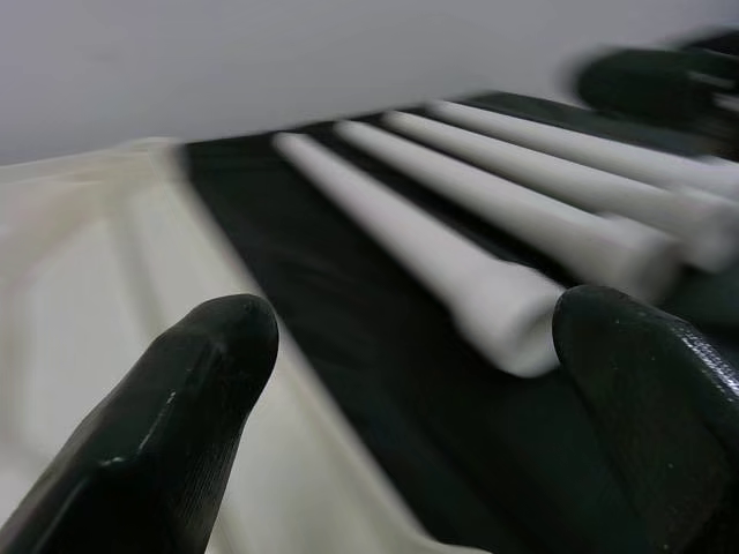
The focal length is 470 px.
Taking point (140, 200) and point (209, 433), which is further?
point (140, 200)

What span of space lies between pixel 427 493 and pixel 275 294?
0.157 m

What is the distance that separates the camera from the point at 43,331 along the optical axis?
269 mm

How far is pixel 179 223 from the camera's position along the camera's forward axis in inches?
14.11

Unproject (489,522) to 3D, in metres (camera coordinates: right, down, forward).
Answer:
(0.043, 0.092, 0.174)

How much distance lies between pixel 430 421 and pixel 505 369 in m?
0.047

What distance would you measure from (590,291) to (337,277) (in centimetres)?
23.1

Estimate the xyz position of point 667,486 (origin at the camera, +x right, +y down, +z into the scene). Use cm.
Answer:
(4.1, 2.9, 6.5)

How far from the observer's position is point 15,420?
0.213m

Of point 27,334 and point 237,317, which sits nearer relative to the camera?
point 237,317

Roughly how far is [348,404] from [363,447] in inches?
0.99

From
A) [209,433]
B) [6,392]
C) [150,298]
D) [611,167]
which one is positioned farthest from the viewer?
[611,167]

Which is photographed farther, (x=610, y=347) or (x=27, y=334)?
(x=27, y=334)

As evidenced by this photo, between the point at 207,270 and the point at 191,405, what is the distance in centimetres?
25.4

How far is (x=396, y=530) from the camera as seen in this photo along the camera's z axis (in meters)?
0.150

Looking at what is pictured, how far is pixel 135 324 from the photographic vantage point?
10.56 inches

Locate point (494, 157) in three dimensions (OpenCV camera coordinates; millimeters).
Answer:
(113, -109, 436)

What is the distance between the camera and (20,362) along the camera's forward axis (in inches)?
9.68

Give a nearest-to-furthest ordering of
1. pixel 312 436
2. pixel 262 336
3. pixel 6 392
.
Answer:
pixel 262 336
pixel 312 436
pixel 6 392

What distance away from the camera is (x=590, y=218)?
0.285 metres

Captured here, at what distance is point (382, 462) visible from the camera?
194 mm

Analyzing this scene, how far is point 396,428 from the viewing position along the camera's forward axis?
0.209 meters

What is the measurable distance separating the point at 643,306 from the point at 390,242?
0.237 metres
